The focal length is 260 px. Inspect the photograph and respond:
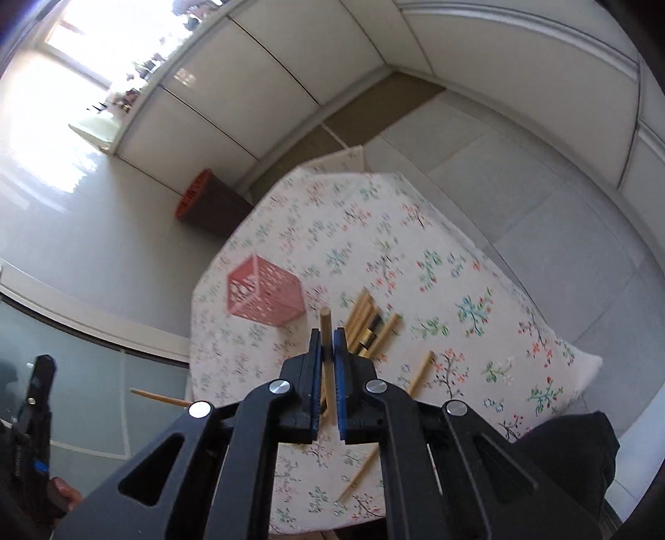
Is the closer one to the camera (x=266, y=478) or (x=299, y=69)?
(x=266, y=478)

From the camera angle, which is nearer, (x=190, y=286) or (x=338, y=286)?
(x=338, y=286)

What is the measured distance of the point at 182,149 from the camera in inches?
36.97

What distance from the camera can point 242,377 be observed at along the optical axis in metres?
0.425

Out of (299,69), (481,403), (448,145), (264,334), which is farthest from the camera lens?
(299,69)

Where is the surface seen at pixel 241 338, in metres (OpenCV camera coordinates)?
(-0.167, 0.124, 0.465)

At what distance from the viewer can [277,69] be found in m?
0.811

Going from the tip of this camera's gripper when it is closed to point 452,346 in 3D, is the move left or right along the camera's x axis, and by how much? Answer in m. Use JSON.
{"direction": "right", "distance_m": 0.137}

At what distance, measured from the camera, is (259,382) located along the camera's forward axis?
39.7cm

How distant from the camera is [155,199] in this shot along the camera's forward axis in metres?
0.936

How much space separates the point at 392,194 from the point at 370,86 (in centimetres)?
101.4

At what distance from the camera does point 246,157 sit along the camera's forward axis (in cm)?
111.0

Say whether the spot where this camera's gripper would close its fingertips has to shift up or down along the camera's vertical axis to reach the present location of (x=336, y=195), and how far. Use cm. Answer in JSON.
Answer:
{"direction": "up", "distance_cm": 18.2}

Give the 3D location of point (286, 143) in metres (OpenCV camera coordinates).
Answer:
(-0.202, -0.642, 1.132)

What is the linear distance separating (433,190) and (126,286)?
3.172ft

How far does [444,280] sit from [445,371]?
0.107m

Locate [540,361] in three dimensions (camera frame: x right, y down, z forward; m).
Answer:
(0.219, 0.090, 0.185)

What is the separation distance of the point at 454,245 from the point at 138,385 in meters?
0.668

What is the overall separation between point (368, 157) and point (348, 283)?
0.639 m

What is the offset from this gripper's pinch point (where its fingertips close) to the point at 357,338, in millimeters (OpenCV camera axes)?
(37, 47, 196)

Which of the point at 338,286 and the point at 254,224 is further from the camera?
the point at 254,224

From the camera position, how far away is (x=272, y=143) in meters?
1.100

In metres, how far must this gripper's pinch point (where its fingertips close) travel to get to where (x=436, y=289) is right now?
0.205

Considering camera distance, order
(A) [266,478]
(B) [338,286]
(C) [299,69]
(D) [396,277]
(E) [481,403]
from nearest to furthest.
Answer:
(A) [266,478]
(E) [481,403]
(D) [396,277]
(B) [338,286]
(C) [299,69]

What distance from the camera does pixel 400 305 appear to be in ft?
1.016

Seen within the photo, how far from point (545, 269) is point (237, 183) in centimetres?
131.3

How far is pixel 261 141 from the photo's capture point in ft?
3.519
